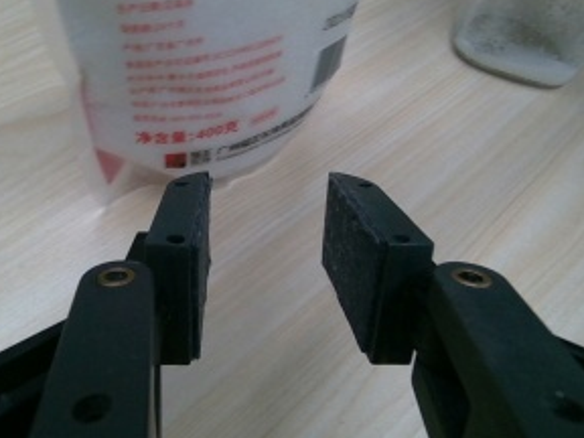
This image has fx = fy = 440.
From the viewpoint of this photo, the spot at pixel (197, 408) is 6 in away.
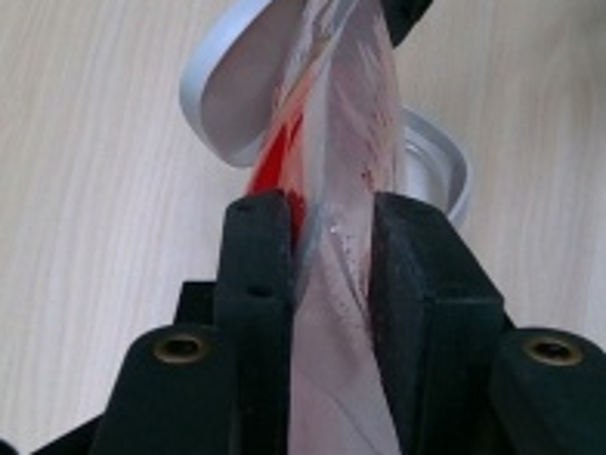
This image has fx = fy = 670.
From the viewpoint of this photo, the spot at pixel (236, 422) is 3 in away.
